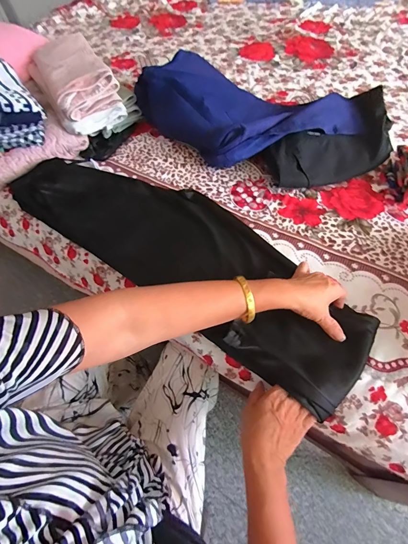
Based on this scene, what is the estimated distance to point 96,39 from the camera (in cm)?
100.5

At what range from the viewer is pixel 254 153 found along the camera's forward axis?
2.012 ft

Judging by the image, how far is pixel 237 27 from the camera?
1.016 metres

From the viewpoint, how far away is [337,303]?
443 millimetres

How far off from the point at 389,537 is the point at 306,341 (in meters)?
0.655

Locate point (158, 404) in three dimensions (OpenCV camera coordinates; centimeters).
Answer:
(-7.7, 22.3, 48.2)

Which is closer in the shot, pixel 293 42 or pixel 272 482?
pixel 272 482

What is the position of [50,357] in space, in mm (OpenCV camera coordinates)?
(-125, 69, 233)

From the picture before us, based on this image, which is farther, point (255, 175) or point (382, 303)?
point (255, 175)

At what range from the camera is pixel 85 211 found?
56.3 cm

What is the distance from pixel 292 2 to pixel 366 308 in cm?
122.3

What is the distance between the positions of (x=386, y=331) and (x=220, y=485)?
609 mm

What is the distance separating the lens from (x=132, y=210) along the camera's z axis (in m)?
0.551

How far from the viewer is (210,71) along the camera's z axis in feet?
2.341

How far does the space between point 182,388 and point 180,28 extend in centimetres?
118.6

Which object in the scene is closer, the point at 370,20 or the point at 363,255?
the point at 363,255

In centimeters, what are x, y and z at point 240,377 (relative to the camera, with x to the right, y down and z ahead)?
(5.7, 16.5, 45.1)

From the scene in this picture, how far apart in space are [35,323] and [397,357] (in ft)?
1.496

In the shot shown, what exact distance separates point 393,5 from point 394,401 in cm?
134.9

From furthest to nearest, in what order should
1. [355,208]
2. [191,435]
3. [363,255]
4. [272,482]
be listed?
1. [355,208]
2. [363,255]
3. [191,435]
4. [272,482]

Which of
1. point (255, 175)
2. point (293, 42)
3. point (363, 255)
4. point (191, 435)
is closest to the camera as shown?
point (191, 435)

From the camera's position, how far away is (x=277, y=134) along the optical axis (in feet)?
1.976

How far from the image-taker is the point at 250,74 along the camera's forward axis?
0.851 metres
